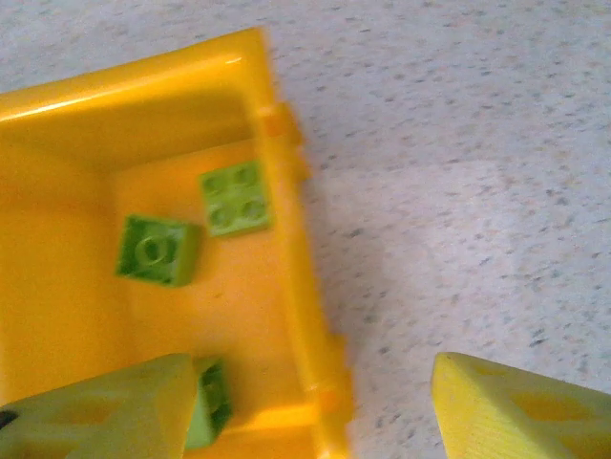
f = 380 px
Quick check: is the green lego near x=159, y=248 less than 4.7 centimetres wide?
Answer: yes
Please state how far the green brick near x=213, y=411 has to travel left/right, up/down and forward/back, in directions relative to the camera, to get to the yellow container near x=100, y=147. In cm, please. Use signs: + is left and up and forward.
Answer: [5, 12, 0]
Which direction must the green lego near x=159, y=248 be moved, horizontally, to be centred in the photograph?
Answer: right
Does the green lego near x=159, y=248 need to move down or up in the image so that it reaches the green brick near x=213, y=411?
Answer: down
